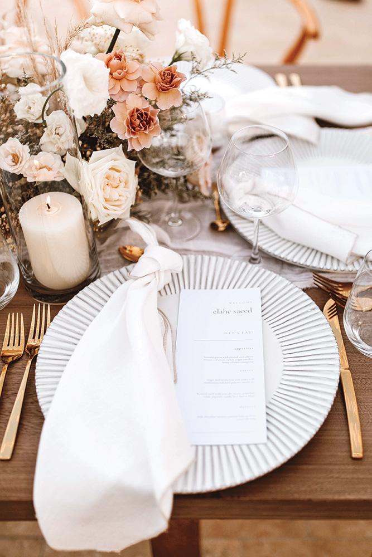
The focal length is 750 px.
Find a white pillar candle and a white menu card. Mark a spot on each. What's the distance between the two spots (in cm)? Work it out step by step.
White pillar candle: at (56, 239), depth: about 85.7 cm
White menu card: at (221, 366), depth: about 81.9 cm
Difference across the image: about 23.3 cm
Depth difference = 85.7 - 81.9 = 3.8 cm
Total distance = sqrt(difference across the image^2 + depth difference^2) = sqrt(23.3^2 + 3.8^2) = 23.6 cm
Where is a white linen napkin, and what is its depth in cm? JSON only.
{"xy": [114, 424], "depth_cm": 73.9}
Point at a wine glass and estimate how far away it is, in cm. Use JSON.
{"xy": [178, 161], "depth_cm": 94.3}
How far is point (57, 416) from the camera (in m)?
0.737
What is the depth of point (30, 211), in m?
0.849
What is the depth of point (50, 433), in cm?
72.5
